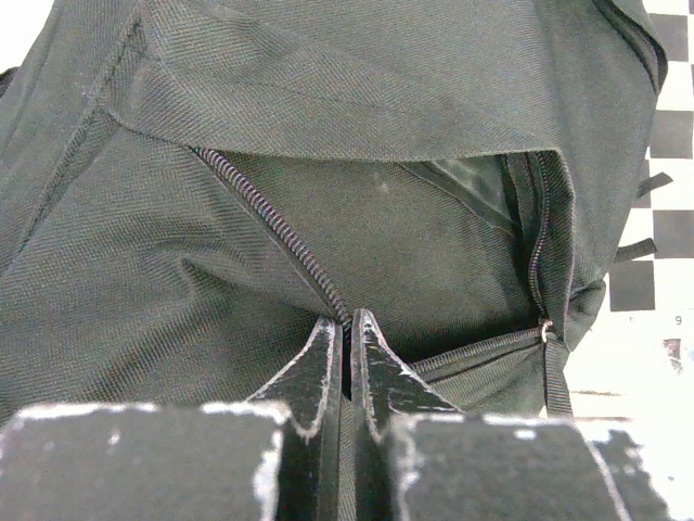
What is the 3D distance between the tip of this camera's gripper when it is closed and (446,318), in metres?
0.080

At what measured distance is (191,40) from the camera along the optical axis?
15.0cm

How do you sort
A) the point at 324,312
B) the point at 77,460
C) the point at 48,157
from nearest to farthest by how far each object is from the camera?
the point at 77,460
the point at 324,312
the point at 48,157

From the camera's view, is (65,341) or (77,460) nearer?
(77,460)

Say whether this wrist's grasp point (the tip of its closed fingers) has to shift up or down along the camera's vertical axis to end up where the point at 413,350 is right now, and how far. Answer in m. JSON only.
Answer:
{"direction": "down", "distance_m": 0.022}

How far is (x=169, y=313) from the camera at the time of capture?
15.0cm

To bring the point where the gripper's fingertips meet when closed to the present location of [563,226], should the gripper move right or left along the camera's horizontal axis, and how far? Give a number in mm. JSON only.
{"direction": "right", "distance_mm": 91}

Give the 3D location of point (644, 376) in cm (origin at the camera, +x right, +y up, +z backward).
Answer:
(21.4, -8.3, -33.0)

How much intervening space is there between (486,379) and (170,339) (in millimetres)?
134

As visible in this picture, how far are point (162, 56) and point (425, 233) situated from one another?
122mm

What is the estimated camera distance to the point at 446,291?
21.3cm

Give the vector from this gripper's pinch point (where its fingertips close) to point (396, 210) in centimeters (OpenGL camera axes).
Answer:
(2.0, 4.1, -5.1)

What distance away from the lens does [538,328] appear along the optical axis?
215 millimetres

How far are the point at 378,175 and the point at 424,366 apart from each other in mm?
82

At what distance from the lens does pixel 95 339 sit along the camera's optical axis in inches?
5.76

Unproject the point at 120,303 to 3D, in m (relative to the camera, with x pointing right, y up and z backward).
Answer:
(-0.071, -0.013, -0.147)

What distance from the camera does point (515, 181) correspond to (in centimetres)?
21.1

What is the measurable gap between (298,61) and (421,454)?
15.0 centimetres

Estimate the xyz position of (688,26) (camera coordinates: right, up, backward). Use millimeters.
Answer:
(258, 177, -346)

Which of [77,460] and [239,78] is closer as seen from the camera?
[77,460]

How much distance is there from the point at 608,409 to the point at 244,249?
30.4 centimetres

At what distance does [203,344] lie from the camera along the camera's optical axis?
0.501ft

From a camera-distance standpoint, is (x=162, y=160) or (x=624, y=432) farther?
(x=162, y=160)

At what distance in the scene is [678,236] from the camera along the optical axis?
33.7 centimetres

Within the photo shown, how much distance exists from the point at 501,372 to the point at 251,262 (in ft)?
0.425

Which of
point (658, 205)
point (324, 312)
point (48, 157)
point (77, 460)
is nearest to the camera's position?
point (77, 460)

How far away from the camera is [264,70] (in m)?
0.154
